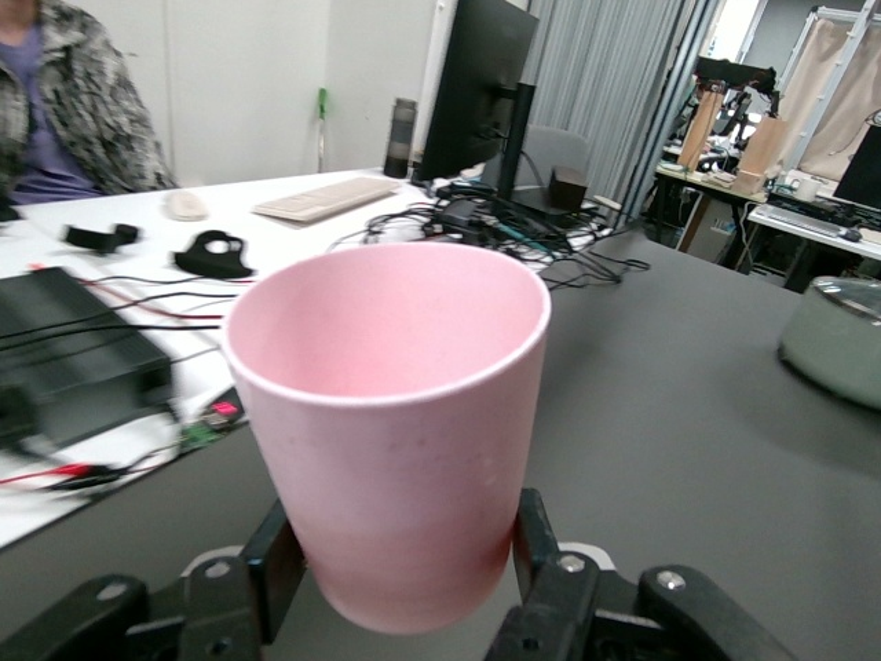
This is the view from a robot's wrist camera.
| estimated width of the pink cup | 5.8 cm |
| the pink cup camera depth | 15.7 cm |
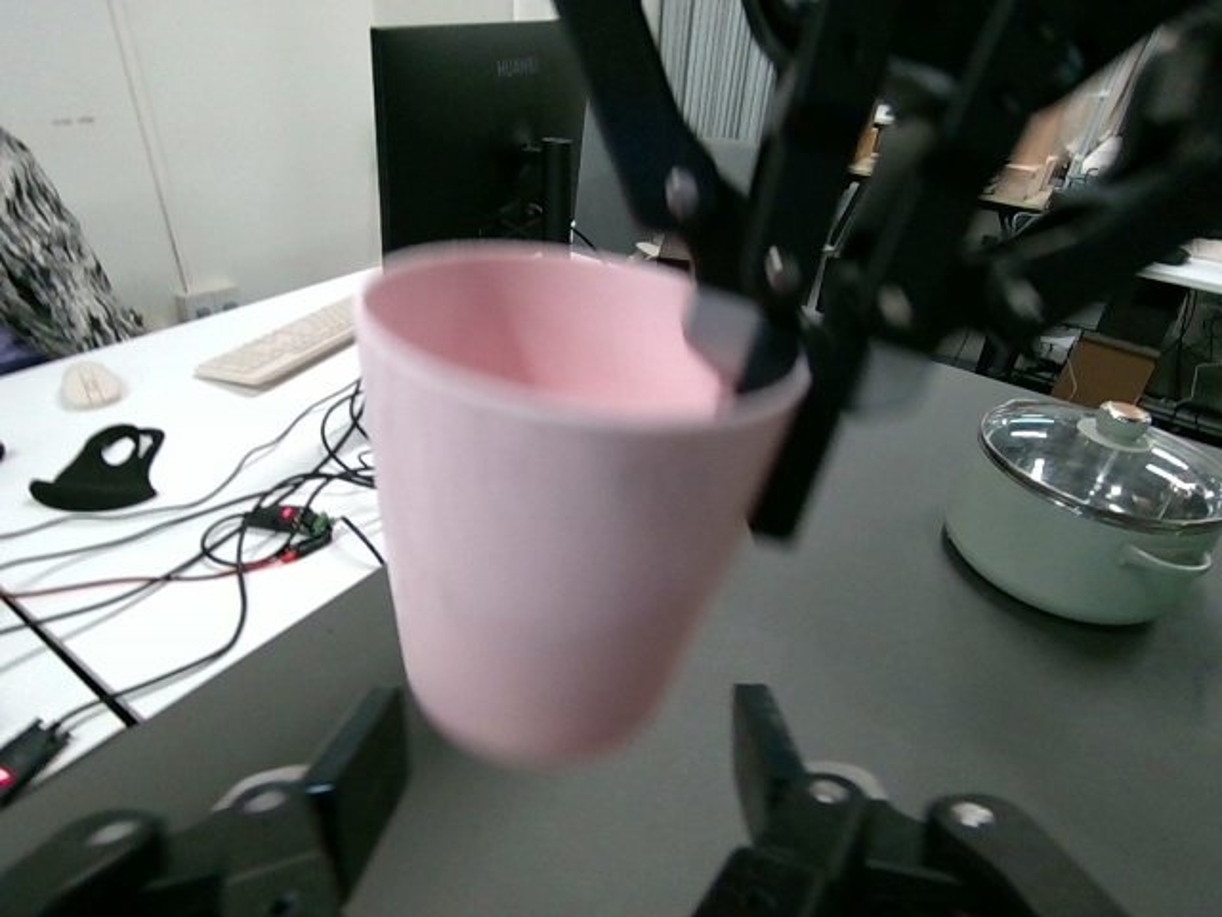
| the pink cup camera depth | 11.7 cm |
